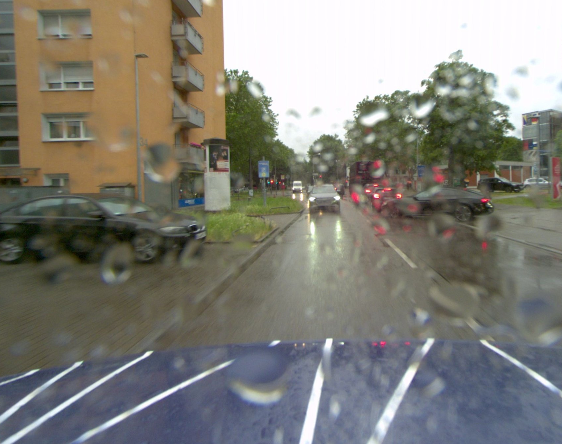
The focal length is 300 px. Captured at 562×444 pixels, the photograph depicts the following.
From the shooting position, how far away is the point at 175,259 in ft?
21.6

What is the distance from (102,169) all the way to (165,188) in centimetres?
354

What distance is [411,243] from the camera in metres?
8.15

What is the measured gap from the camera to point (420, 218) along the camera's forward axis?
1208cm

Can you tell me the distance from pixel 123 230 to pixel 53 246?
136 cm

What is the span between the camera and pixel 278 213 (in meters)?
16.7

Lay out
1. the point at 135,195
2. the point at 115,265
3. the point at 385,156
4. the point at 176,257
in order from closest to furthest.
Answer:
the point at 176,257 → the point at 115,265 → the point at 135,195 → the point at 385,156

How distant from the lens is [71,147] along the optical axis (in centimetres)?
1803

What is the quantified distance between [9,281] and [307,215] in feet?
41.7

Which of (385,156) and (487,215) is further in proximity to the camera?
(385,156)

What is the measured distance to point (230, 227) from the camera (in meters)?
10.8

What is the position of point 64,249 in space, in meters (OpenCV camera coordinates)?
(-4.18, 0.48, 6.88)

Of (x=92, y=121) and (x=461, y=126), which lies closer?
(x=461, y=126)

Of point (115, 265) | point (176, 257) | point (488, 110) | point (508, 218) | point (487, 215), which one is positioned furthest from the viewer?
point (488, 110)

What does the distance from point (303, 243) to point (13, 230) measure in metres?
6.24

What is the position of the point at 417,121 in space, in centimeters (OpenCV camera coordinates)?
(739, -536, 1468)

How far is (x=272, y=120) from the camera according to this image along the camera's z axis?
4450 cm

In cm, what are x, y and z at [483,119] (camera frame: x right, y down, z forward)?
(1031, -515, 1327)

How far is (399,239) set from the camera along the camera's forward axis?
8833mm

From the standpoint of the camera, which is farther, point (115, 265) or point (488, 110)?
point (488, 110)

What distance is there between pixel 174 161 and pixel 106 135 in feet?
14.0

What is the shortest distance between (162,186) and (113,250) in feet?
46.4

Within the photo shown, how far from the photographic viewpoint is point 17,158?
18.8 m
